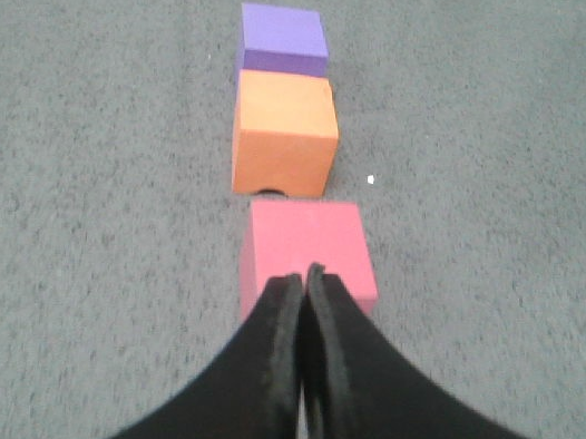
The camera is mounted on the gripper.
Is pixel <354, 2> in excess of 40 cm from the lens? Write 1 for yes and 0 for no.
1
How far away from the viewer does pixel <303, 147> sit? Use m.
About 0.337 m from the camera.
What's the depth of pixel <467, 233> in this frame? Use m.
Roughly 0.382 m.
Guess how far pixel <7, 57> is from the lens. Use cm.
Estimated at 41.4 cm.
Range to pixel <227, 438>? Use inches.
About 2.5 in from the camera.
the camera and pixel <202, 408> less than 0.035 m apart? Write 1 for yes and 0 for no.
0
